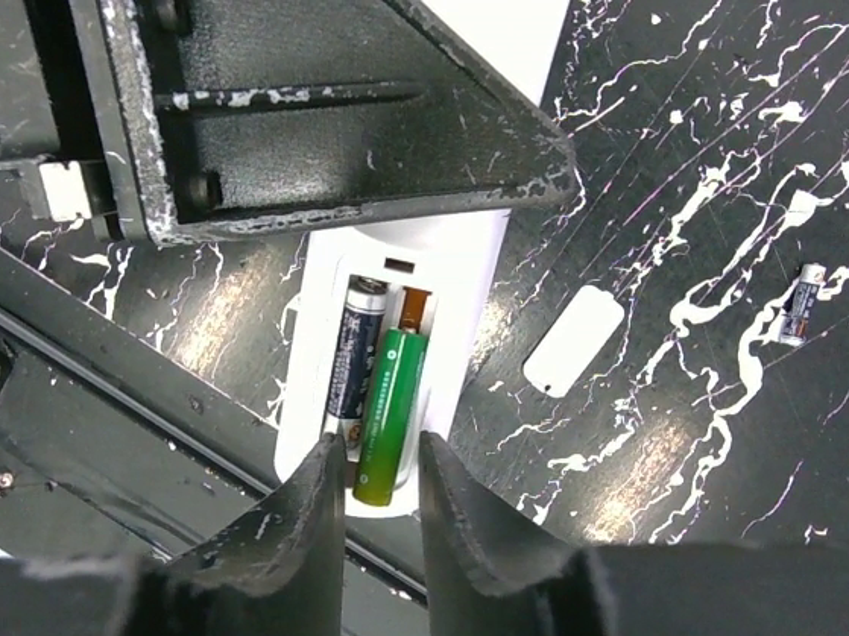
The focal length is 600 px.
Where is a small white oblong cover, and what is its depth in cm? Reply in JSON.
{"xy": [574, 339], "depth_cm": 32.0}
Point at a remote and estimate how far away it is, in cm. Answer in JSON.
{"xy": [468, 302], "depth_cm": 14.2}
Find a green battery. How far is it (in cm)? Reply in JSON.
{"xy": [395, 387], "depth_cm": 14.2}
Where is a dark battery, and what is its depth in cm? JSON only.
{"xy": [356, 357], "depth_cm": 14.1}
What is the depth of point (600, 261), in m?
0.316
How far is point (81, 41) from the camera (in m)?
0.094
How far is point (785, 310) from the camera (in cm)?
31.2
